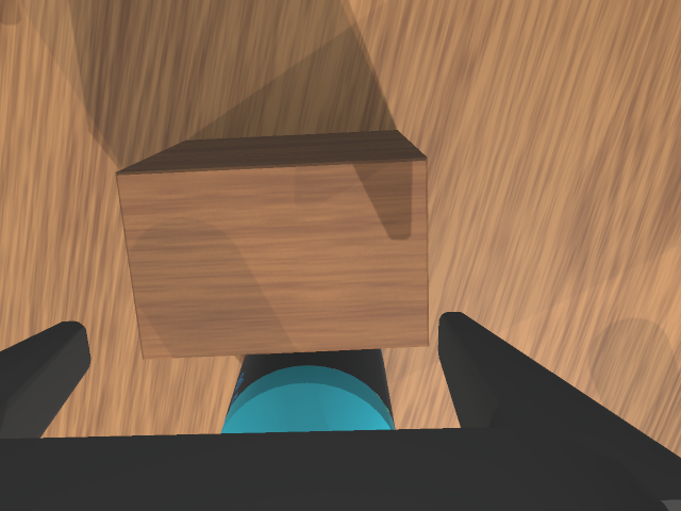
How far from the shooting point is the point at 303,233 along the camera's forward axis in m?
0.16

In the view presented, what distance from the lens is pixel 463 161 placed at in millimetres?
235

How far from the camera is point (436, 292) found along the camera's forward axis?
249 mm

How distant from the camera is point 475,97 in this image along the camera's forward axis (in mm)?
228

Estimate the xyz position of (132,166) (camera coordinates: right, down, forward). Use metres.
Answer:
(-0.055, -0.023, 0.166)

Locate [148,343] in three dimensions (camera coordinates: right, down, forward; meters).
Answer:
(-0.051, 0.023, 0.169)

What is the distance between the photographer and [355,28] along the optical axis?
8.71 inches

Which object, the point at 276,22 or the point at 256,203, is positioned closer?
the point at 256,203

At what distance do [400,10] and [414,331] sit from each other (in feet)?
0.39

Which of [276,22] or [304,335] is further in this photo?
[276,22]

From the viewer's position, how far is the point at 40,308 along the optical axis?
24.9 cm

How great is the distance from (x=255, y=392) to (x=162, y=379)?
0.309 ft

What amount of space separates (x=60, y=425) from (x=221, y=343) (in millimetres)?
136

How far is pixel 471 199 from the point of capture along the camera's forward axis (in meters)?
0.24

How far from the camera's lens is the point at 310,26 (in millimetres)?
221

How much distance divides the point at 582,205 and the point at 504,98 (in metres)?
0.05

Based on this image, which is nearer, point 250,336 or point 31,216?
point 250,336
